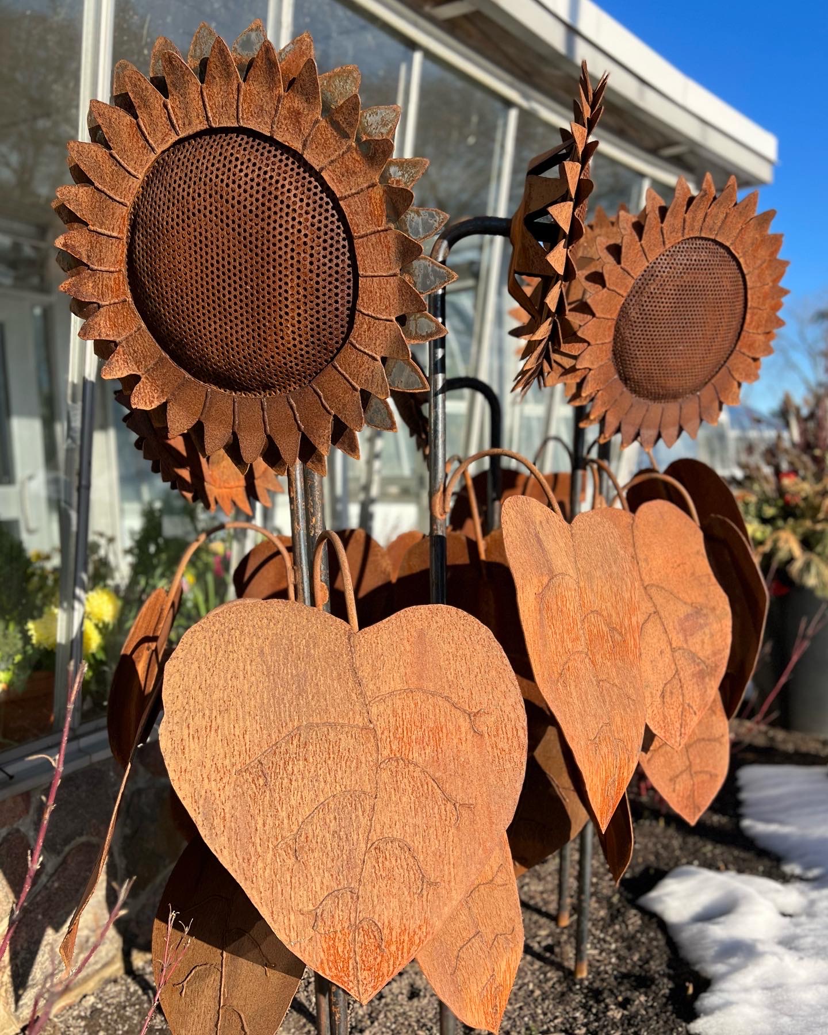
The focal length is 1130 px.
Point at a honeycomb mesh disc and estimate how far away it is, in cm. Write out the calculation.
Location: (241, 262)
Opposite edges: (196, 135), (289, 390)
Size in pixels = √((289 − 196)² + (390 − 135)²) = 271 px
Actual size ≈ 29.8 cm
Distance from the camera = focal length × actual size ÷ size in pixels = 1130 × 29.8 ÷ 271 = 124.3 cm
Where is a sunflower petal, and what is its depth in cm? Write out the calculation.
Location: (261, 90)
Opposite edges: (256, 129), (268, 39)
Size in pixels = √((268 − 256)² + (129 − 39)²) = 91 px
Actual size ≈ 9.6 cm
Distance from the camera = focal length × actual size ÷ size in pixels = 1130 × 9.6 ÷ 91 = 119.2 cm
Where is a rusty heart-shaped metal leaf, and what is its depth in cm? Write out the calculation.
Location: (347, 771)
Opposite edges: (250, 600), (434, 932)
Size in pixels = √((434 − 250)² + (932 − 600)²) = 380 px
Actual size ≈ 39.0 cm
Distance from the camera = focal length × actual size ÷ size in pixels = 1130 × 39.0 ÷ 380 = 116.0 cm
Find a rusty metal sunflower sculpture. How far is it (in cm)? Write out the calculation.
Location: (250, 248)
Opposite edges: (167, 41), (322, 472)
Size in pixels = √((322 − 167)² + (472 − 41)²) = 458 px
Actual size ≈ 50.5 cm
Distance from the camera = focal length × actual size ÷ size in pixels = 1130 × 50.5 ÷ 458 = 124.6 cm
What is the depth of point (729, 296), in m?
1.761
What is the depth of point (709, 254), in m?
1.721
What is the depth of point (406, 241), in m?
1.233
